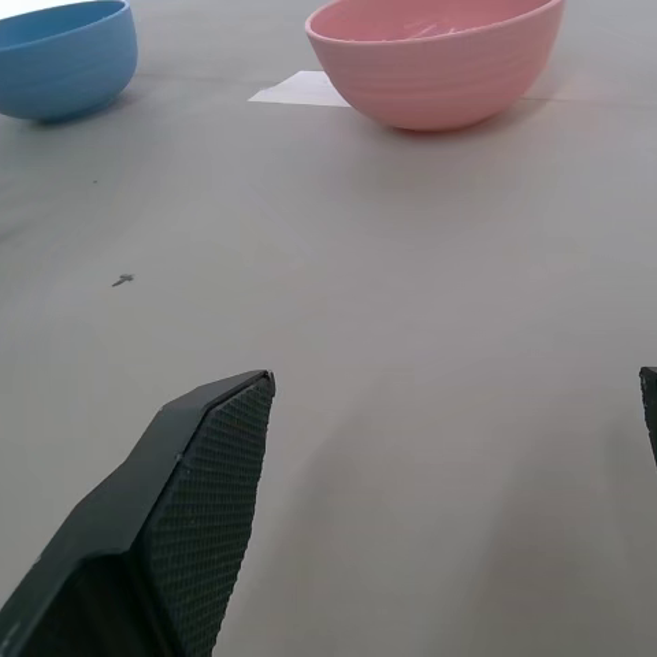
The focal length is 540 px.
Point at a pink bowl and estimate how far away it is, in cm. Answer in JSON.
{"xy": [422, 65], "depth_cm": 22.9}
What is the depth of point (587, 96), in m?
0.282
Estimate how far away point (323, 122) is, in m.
0.310
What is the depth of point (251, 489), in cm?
8.9
